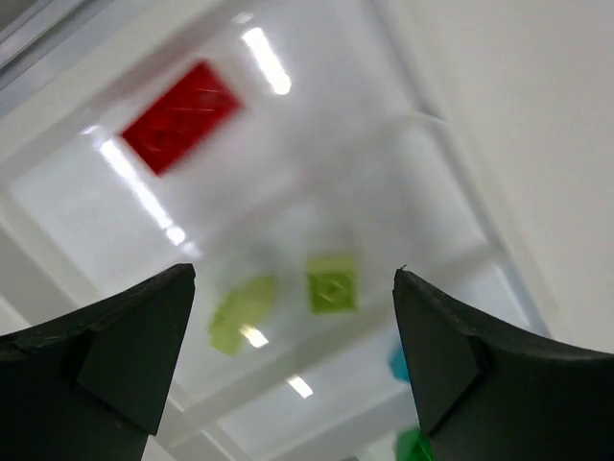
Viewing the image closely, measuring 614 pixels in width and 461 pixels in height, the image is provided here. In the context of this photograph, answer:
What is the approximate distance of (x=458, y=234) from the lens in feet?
0.813

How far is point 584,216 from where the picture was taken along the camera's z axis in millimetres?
252

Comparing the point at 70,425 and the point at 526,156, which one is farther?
the point at 526,156

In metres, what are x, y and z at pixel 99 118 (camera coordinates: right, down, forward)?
(-0.123, -0.068, 0.221)

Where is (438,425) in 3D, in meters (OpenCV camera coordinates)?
(0.035, 0.051, 0.098)

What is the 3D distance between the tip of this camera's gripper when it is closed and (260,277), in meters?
0.110

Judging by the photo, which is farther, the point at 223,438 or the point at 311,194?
the point at 223,438

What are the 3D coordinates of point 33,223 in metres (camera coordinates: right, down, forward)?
(-0.178, -0.007, 0.242)

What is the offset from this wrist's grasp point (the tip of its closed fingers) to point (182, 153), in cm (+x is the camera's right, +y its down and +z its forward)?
(-6.3, -6.2, 6.0)

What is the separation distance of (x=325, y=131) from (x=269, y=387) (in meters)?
0.192

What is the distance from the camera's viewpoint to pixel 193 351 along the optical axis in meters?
0.274

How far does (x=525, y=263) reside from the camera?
256mm

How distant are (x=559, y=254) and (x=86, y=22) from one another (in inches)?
13.21

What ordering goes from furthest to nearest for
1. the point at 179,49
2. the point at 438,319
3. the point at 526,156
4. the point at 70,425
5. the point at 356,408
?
the point at 356,408 > the point at 526,156 > the point at 179,49 > the point at 438,319 > the point at 70,425

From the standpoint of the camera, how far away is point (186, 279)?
14.4 cm

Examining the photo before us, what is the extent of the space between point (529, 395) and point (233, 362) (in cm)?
24.6

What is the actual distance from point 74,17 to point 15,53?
45mm

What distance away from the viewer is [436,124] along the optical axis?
224mm

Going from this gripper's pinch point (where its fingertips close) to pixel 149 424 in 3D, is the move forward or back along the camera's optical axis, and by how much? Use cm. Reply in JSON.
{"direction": "back", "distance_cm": 3.9}

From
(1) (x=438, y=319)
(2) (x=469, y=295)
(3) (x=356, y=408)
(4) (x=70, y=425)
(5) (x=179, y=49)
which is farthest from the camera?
(3) (x=356, y=408)

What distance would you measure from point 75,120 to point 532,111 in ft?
0.909

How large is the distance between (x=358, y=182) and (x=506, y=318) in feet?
0.488

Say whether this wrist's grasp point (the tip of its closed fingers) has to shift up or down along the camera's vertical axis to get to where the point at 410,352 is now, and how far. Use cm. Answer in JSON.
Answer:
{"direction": "down", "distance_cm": 2.3}

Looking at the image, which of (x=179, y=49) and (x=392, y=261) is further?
(x=392, y=261)

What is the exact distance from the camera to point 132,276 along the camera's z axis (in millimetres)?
255

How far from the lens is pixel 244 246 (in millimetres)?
248

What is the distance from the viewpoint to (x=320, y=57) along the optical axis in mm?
213
